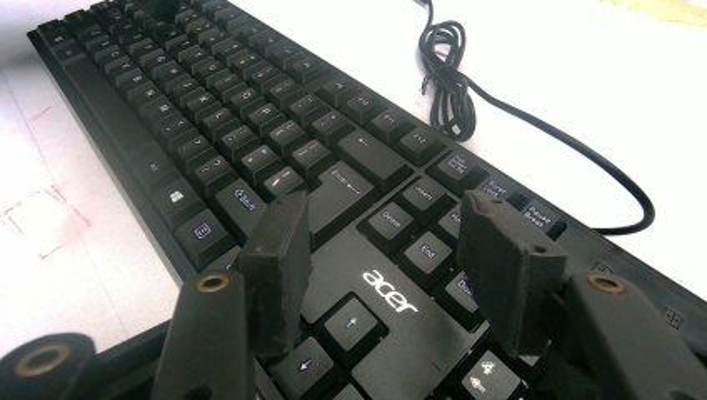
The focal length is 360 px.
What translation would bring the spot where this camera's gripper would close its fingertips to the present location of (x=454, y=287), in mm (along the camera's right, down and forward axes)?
(26, 24, 11)

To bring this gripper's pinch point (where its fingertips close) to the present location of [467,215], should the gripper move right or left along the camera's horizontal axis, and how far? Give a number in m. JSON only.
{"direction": "right", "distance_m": 0.021}

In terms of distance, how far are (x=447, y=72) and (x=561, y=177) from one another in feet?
0.285

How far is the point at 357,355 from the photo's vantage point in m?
0.116

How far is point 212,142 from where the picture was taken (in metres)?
0.179

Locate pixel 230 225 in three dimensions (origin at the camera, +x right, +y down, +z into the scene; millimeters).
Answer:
(-50, 11, 148)

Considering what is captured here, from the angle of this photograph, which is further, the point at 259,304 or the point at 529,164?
the point at 529,164

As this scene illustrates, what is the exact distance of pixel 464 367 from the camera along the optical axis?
0.112 m

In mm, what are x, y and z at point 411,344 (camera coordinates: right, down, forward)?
(19, 47, 117)

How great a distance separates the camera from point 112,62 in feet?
0.731

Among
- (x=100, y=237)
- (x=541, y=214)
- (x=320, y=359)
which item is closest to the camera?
(x=320, y=359)

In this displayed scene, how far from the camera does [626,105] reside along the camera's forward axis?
0.698ft

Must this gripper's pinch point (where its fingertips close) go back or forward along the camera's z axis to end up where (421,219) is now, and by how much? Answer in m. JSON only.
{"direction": "forward", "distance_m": 0.030}

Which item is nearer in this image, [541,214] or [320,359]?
[320,359]

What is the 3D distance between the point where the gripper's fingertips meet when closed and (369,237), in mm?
31

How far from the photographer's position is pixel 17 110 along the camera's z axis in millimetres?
228

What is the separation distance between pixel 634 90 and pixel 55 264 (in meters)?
0.325

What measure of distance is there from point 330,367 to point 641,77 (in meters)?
0.259

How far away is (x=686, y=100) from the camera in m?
0.215

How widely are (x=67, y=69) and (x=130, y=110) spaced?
0.069 metres

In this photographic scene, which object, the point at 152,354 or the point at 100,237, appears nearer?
the point at 152,354

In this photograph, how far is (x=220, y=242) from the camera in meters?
0.140

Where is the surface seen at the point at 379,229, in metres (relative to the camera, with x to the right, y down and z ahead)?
(0.010, 0.011, 0.140)

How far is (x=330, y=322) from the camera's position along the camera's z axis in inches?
4.71

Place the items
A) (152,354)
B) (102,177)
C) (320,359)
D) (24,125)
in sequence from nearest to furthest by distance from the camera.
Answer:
(152,354)
(320,359)
(102,177)
(24,125)

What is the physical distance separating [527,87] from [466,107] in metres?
0.075

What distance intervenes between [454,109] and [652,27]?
0.205 meters
